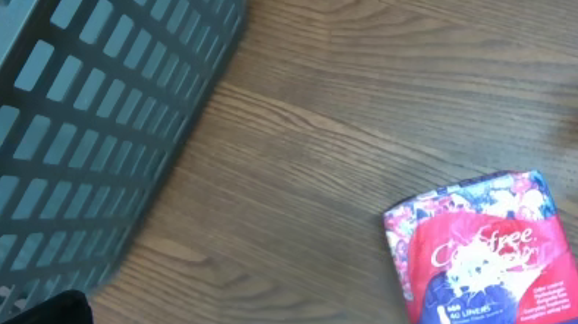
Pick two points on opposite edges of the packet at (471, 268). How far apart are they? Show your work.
Physical span ≈ 12.7 cm
Edges: (402, 288), (566, 243)
Span in pixels = √((566 - 402)² + (288 - 243)²) = 170 px
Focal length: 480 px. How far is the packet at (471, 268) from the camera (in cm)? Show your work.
Distance from the camera = focal length × physical span / span in pixels = 480 × 12.7 / 170 = 35.9 cm
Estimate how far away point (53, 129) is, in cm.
26.9
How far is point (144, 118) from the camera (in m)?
0.351
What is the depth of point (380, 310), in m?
0.417
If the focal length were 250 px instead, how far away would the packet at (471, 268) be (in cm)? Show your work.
Distance from the camera = focal length × physical span / span in pixels = 250 × 12.7 / 170 = 18.7 cm
